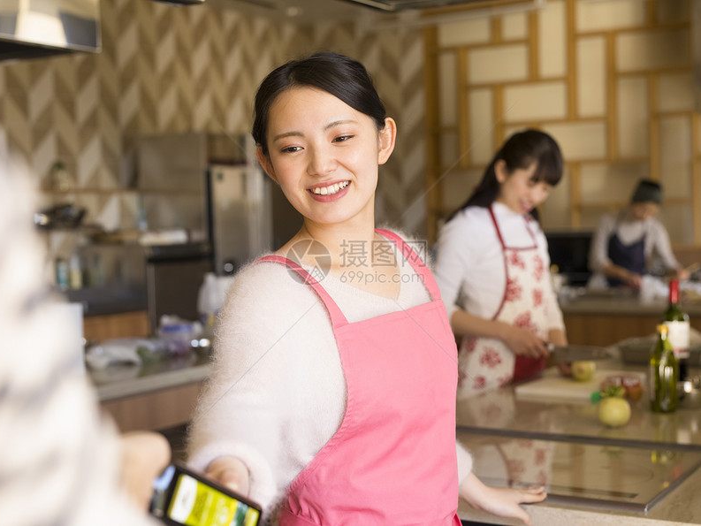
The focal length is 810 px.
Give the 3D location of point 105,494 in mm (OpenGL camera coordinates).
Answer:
(-85, -81, -283)

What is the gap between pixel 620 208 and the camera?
21.0 ft

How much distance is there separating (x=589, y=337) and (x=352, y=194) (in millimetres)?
3587

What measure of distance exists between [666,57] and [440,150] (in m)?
1.99

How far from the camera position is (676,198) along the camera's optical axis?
20.5ft

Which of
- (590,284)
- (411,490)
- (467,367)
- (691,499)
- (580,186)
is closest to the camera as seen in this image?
(411,490)

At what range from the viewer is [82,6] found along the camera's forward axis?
208 cm

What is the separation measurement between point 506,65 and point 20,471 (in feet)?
22.8

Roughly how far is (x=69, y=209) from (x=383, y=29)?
285 cm

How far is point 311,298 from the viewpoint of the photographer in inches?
40.5

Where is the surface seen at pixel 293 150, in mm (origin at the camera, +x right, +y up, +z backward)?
(-73, 143, -1035)

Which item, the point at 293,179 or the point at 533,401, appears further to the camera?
the point at 533,401

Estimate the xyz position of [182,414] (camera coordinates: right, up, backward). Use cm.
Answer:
(-54, -49, -261)

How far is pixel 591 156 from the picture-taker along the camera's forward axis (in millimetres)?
6541

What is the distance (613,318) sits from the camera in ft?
14.0

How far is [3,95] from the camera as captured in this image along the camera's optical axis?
5.27 metres

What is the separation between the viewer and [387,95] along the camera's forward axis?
7.41m

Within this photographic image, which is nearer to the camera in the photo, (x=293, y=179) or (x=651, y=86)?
(x=293, y=179)

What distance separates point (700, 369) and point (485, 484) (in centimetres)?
91

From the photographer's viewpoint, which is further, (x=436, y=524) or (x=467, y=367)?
(x=467, y=367)

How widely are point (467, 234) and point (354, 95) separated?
1515 mm

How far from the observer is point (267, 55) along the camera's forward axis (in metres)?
7.54

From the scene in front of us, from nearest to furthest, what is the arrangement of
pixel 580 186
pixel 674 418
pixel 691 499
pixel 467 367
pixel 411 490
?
pixel 411 490 → pixel 691 499 → pixel 674 418 → pixel 467 367 → pixel 580 186
